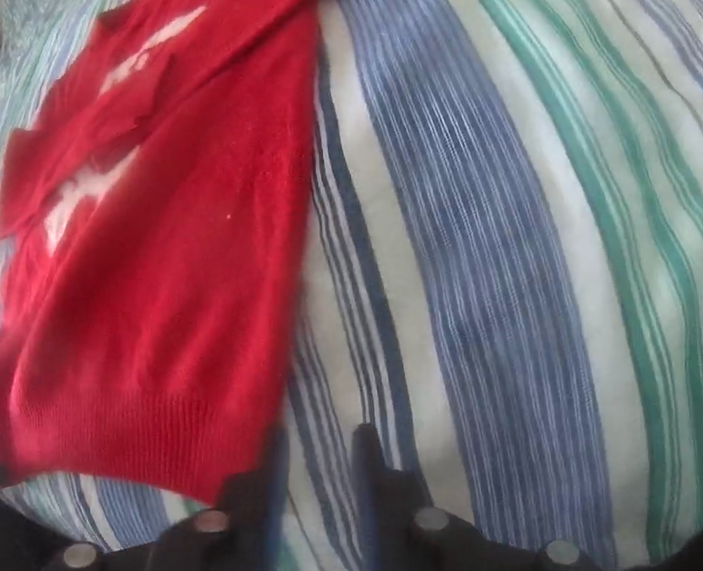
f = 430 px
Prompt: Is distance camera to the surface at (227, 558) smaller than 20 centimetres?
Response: yes

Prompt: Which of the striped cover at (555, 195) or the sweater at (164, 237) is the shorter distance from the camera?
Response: I'd say the striped cover.

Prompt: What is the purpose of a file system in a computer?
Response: A file system organizes how data is stored, named and retrieved on a storage device.

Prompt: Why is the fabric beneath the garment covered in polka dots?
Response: The fabric beneath the garment is not polka-dotted; it has stripes.

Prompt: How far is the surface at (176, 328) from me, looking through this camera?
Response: Its depth is about 18 centimetres.

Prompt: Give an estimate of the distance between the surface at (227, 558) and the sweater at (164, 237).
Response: Straight line: 17 centimetres.

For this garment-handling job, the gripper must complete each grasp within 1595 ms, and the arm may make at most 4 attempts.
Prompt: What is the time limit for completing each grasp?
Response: 1595 ms

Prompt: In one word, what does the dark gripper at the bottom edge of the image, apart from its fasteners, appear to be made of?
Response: Plastic

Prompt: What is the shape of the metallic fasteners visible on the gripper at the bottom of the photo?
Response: Round

